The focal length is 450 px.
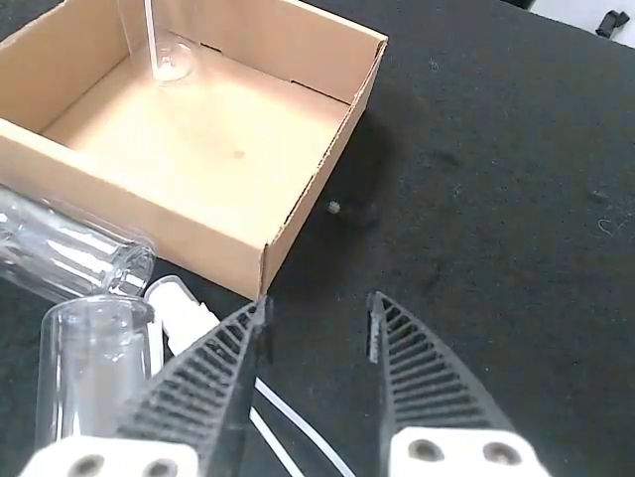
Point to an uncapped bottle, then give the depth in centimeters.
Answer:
(60, 258), 21.2 centimeters

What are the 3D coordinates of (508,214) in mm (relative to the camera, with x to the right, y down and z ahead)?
(116, -16, 284)

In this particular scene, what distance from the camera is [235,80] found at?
1.041 ft

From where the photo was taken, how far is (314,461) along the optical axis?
0.202m

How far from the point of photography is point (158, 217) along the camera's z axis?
204 millimetres

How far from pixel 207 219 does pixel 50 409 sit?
0.341ft

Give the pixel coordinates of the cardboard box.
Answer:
(309, 190)

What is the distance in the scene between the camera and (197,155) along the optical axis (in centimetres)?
28.3

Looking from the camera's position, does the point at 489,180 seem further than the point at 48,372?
Yes

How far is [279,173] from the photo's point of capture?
0.935 feet

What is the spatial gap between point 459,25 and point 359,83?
129 millimetres

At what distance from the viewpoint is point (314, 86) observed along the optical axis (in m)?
0.321

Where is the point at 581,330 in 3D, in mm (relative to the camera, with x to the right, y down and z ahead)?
(144, 51, 251)

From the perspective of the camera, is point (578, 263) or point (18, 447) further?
point (578, 263)

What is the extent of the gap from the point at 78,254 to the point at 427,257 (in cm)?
18.3

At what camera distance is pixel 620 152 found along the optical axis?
32.2 centimetres

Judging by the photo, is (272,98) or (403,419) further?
(272,98)

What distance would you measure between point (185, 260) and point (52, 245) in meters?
0.060

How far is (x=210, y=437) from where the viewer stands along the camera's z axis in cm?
8.4
